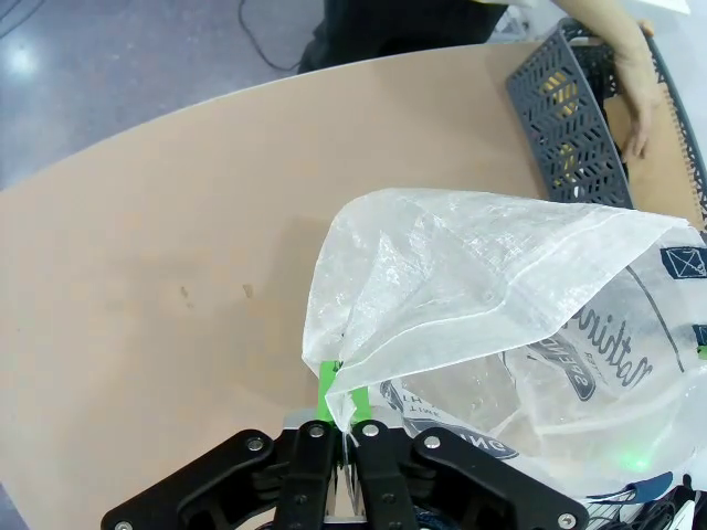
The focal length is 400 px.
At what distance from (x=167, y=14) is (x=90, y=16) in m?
0.344

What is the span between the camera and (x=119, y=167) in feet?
1.085

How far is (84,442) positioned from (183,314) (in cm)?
17.4

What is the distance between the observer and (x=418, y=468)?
0.099 m

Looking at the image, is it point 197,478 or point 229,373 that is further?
point 229,373

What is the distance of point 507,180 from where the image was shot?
44.1cm

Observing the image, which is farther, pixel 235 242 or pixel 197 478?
pixel 235 242

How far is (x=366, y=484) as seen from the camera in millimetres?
85

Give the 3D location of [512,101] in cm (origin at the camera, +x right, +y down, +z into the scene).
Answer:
(19.4, -23.8, 45.2)

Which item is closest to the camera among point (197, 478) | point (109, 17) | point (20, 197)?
point (197, 478)

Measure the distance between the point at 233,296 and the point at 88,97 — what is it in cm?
124.0

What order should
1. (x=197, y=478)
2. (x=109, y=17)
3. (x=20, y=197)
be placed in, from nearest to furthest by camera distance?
(x=197, y=478) < (x=20, y=197) < (x=109, y=17)

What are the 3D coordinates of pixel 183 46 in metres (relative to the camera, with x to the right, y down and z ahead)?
(-0.615, -0.828, 1.117)

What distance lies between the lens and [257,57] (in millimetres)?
1177

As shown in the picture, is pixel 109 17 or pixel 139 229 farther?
pixel 109 17

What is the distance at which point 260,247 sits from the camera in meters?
0.365

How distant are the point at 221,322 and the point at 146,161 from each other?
0.576 feet

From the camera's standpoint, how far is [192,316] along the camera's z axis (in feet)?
1.137

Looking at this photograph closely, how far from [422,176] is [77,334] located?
38.7 centimetres

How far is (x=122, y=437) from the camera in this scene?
0.321m

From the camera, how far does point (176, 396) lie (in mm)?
338

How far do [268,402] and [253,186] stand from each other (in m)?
0.207

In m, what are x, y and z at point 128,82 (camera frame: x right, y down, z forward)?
(-0.789, -0.690, 1.070)
